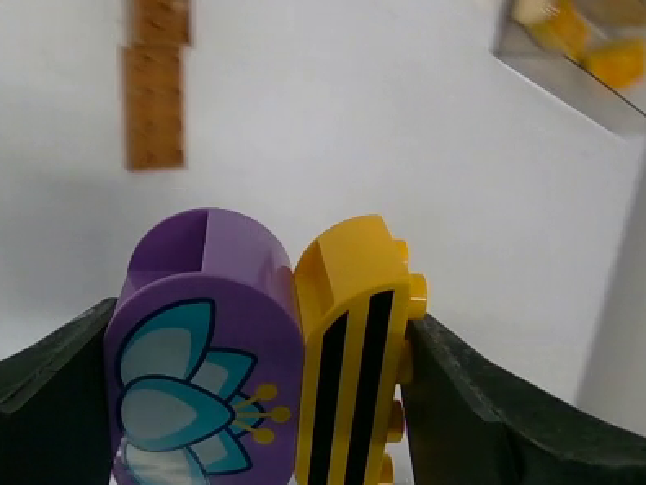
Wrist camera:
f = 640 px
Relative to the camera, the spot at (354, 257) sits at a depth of 13.4 centimeters.
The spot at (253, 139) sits 38.0 centimeters from the camera.
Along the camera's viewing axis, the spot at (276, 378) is 12.6 centimeters out.
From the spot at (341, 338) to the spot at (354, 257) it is 1.8 centimeters.
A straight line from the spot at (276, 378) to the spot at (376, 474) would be 3.4 centimeters long.
